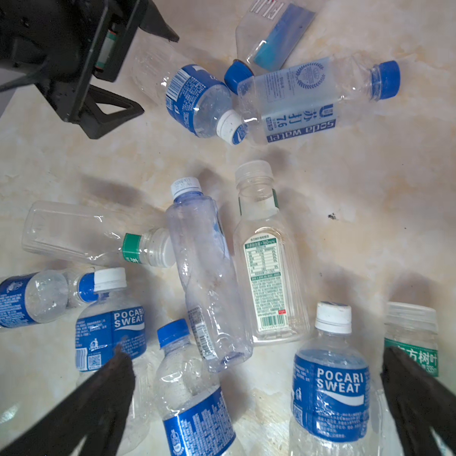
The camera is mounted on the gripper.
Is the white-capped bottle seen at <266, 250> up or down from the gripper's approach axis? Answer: Down.
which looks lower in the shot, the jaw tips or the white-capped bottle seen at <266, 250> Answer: The jaw tips.
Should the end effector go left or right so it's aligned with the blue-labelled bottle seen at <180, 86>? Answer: Left.
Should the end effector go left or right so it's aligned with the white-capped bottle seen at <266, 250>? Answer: Right.
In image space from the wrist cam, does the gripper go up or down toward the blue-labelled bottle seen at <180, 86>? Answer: Up.
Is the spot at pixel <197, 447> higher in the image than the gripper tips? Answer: No.
